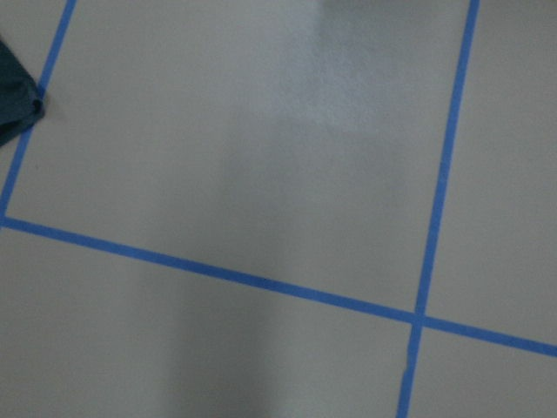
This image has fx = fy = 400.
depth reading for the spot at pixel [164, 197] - 38 centimeters
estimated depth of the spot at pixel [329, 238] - 37 centimeters
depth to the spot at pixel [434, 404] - 35 centimeters
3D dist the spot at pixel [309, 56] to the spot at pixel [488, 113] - 18 centimeters
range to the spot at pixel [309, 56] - 40 centimeters
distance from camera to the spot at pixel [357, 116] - 39 centimeters
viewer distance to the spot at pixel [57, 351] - 36 centimeters
